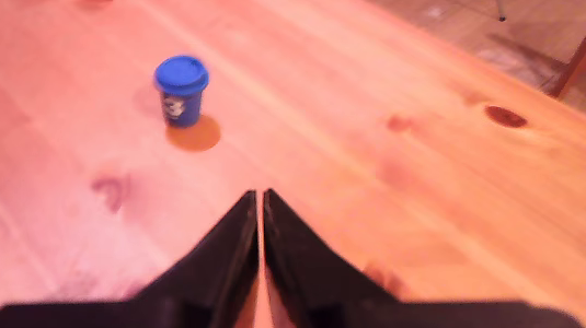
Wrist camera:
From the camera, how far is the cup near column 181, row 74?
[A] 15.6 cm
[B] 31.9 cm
B
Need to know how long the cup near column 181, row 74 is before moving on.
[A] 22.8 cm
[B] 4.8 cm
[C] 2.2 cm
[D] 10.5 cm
B
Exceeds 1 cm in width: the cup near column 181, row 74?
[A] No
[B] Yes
B
